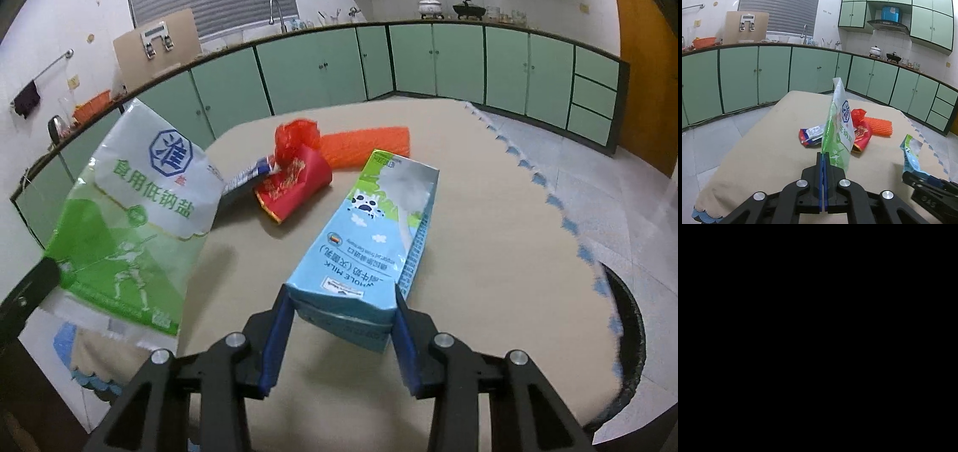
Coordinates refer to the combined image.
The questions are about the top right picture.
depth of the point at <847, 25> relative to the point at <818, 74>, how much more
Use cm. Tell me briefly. About 38.5 centimeters.
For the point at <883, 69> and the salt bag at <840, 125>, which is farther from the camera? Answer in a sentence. The point at <883, 69> is further.
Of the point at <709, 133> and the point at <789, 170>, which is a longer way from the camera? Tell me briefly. the point at <709, 133>
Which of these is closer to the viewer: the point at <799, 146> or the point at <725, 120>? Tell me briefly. The point at <799, 146>, it seems.
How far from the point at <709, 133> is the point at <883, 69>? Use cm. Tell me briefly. 255.8 centimeters
